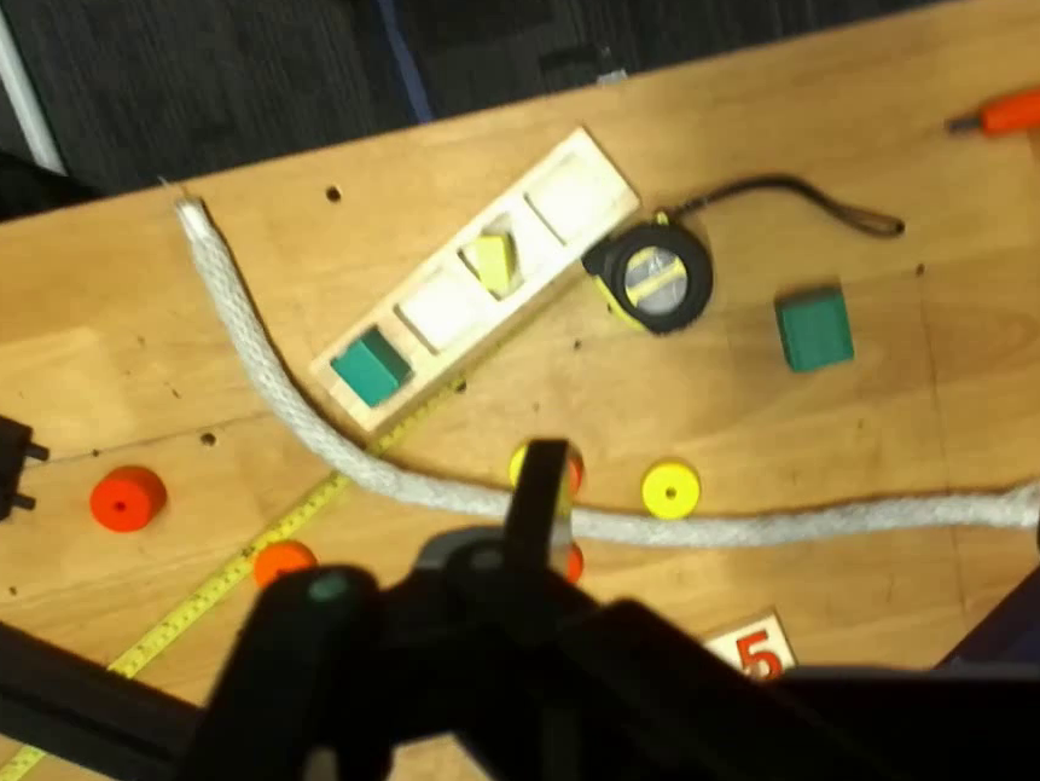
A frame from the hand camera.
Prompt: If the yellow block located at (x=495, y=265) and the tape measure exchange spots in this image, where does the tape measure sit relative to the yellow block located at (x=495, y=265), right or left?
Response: left

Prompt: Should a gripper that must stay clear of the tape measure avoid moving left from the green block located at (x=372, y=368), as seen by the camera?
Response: no

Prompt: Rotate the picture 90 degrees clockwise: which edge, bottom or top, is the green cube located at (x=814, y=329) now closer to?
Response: bottom

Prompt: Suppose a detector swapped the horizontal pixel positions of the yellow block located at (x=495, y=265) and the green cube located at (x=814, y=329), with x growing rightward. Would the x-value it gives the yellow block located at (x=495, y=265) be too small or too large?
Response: too large

